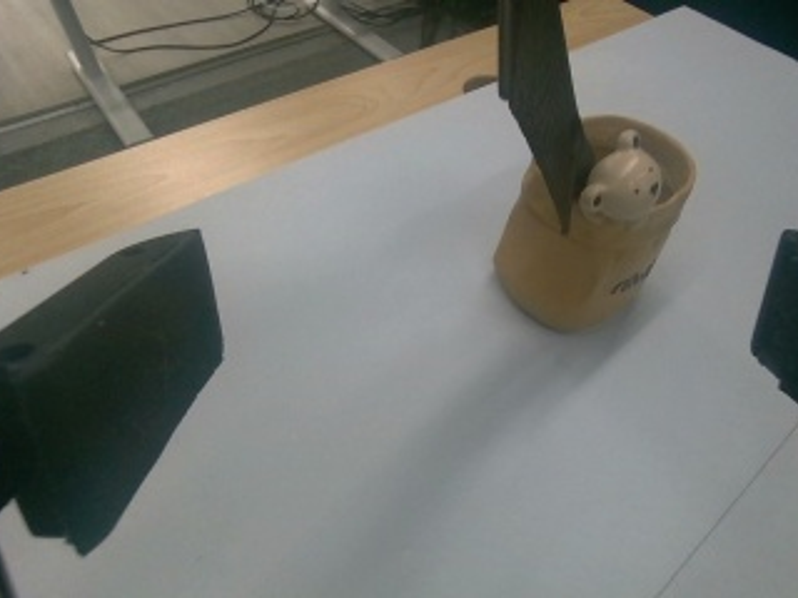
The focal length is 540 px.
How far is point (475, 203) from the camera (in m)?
0.331
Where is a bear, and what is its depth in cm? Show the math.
Position in the image: (619, 185)
Opposite edges: (600, 218), (649, 156)
Apparent span = sqrt((649 - 600)^2 + (218 - 156)^2) = 79 px
Actual span ≈ 2.9 cm
Depth = focal length * actual span / apparent span = 540 * 2.9 / 79 = 19.8 cm
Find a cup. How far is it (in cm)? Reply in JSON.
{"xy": [592, 255], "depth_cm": 23.3}
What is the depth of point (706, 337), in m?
0.282
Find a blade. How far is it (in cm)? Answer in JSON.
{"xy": [542, 100], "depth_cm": 14.8}
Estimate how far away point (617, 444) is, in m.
0.241
